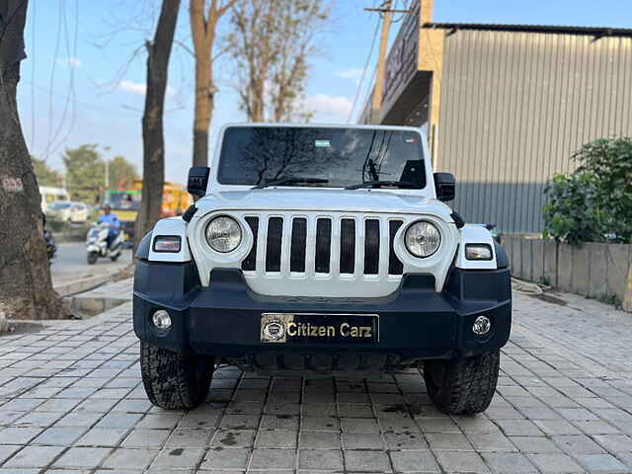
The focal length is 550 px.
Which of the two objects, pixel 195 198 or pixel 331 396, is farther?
pixel 195 198

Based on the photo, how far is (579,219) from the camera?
29.7 ft

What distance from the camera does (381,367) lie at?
3166 mm

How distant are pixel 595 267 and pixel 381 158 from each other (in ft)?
19.1

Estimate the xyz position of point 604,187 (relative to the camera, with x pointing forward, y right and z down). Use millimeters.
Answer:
(8852, 4619, -797)

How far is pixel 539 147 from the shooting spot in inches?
642

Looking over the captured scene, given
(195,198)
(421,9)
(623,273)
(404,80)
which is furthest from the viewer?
(404,80)

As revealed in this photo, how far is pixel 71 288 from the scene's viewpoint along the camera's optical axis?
966 centimetres

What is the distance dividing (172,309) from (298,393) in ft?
4.85

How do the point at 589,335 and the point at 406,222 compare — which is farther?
the point at 589,335

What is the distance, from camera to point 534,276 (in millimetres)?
10680

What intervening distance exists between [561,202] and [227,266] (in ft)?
25.7

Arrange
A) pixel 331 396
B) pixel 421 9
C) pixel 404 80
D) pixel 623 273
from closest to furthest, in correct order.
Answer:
pixel 331 396 → pixel 623 273 → pixel 421 9 → pixel 404 80

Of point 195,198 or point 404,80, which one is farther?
point 404,80

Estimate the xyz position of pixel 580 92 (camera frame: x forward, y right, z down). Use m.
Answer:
(16.42, 7.84, -4.29)

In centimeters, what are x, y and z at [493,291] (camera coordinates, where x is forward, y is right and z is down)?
(307, 98, 30)

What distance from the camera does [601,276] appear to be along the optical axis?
8.52 meters

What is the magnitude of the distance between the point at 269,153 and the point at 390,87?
62.6 feet

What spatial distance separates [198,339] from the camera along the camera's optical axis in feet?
9.66

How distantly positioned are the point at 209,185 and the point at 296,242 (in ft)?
4.94

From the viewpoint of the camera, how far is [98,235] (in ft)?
48.8

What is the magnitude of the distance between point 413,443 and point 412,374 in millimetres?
1500

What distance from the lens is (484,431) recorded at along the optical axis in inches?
134
